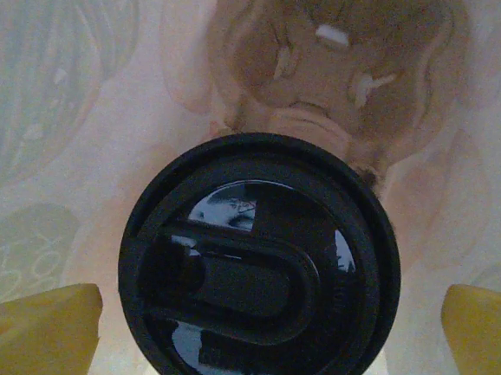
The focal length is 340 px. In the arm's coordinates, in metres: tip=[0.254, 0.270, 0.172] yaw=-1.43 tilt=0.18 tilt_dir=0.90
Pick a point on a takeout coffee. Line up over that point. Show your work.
Takeout coffee: pixel (260, 263)
Going straight down, the gripper lands at: (278, 276)
Error right in the picture: about -0.006 m
Error up in the picture: about 0.003 m
Picture right, in the arm's axes = (cos(yaw), sin(yaw)) = (cos(-1.43), sin(-1.43)) = (0.140, -0.990)
Picture up, in the arm's axes = (-sin(yaw), cos(yaw)) = (0.990, 0.140)
Move = error right * picture right + error up * picture up = -0.006 * (0.140, -0.990) + 0.003 * (0.990, 0.140) = (0.002, 0.006) m
New position = tip + move = (0.254, 0.270) + (0.002, 0.006) = (0.256, 0.276) m
Length of the move = sqrt(0.002^2 + 0.006^2) = 0.006 m
Lined up before the move (within 0.02 m)? 0.006 < 0.02, so yes
